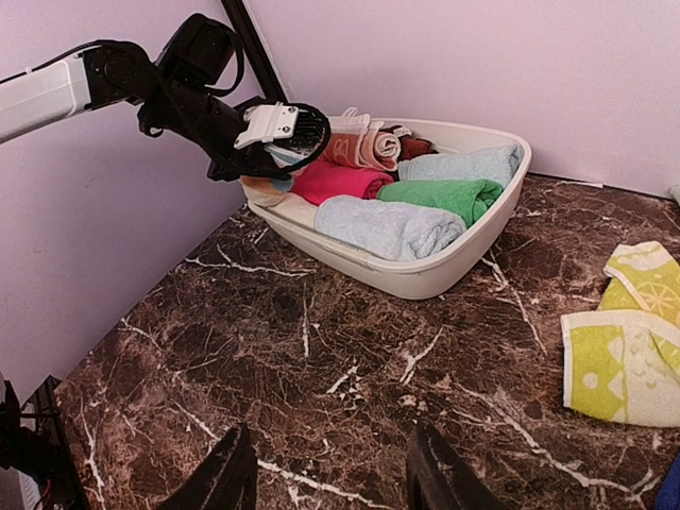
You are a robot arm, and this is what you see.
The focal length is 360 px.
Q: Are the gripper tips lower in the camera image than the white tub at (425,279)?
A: Yes
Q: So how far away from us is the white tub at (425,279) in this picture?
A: Around 0.334m
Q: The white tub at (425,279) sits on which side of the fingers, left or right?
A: Right
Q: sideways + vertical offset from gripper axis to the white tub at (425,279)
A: 0.088m to the right / 0.077m down
